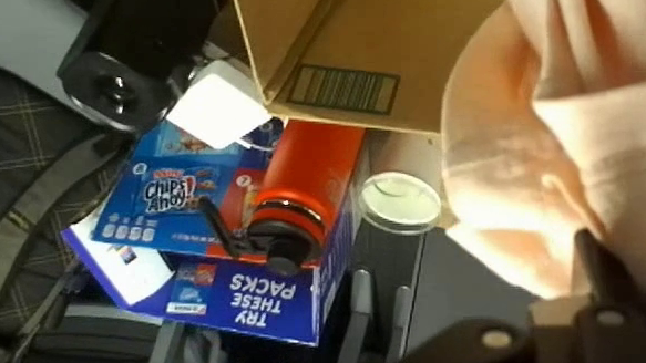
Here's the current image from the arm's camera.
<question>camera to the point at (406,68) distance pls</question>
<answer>about 0.589 m</answer>
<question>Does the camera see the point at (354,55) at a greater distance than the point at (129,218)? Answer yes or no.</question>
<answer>no</answer>
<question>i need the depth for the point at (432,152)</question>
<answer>about 0.890 m</answer>
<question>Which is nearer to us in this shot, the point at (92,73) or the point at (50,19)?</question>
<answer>the point at (92,73)</answer>
